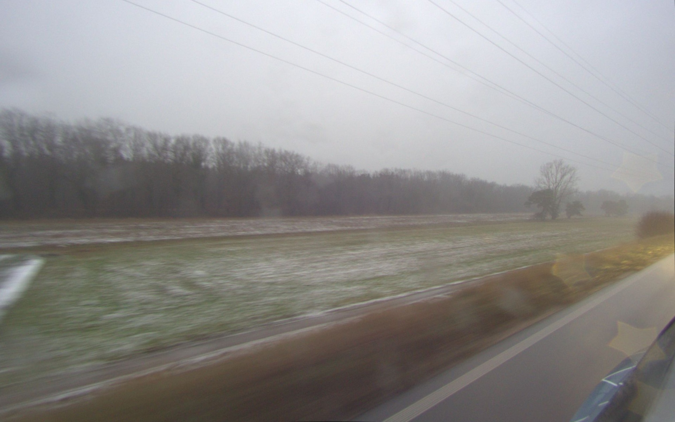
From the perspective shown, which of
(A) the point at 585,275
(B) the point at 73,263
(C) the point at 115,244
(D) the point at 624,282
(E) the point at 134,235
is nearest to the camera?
(D) the point at 624,282

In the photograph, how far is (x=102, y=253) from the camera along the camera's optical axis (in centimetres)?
3734

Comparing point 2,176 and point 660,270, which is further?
point 2,176

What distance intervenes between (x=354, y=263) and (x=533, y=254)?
827 inches

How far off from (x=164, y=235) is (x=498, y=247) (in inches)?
1822

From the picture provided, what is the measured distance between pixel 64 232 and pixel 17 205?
38.2m

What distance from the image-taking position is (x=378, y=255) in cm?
3572

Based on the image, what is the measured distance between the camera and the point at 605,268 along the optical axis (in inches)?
347

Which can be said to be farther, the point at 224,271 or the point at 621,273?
the point at 224,271

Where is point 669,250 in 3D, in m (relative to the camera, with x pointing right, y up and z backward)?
(13.04, -1.63, -13.53)

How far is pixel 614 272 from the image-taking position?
838 centimetres

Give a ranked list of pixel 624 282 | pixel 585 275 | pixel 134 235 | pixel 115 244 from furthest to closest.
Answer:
pixel 134 235 > pixel 115 244 > pixel 585 275 > pixel 624 282

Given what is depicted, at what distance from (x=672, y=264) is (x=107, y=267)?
32151mm

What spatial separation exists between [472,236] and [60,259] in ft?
182

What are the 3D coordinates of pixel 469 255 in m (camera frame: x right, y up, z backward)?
(14.09, -4.87, -36.04)

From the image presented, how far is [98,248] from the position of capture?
39.3 metres

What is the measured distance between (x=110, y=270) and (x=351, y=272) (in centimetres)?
1766

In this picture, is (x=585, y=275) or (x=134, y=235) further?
(x=134, y=235)

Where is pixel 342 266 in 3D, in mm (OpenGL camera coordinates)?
(751, -4748, -28903)

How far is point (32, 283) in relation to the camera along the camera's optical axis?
71.2 feet

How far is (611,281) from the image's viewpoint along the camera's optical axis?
7.57 meters

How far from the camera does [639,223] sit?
33667 mm

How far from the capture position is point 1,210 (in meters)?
74.2
